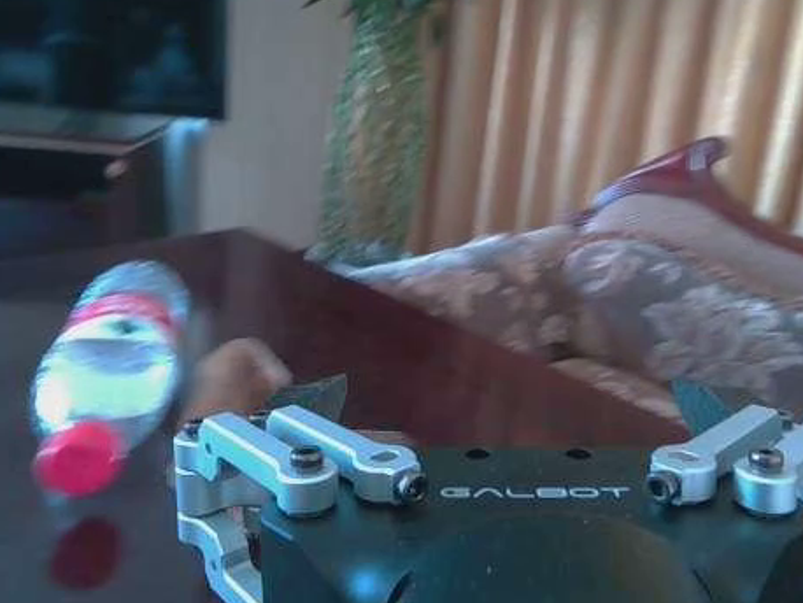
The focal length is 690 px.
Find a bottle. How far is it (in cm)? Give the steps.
Position in the image: (100, 374)
Endpoints: (51, 345), (166, 416)
Apparent span = sqrt((166 - 51)^2 + (416 - 345)^2) = 135 px
Actual span: about 7.4 cm
Distance = focal length * actual span / apparent span = 690 * 7.4 / 135 = 37.8 cm
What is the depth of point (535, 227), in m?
2.592
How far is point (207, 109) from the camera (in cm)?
231.3
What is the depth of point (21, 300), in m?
0.551
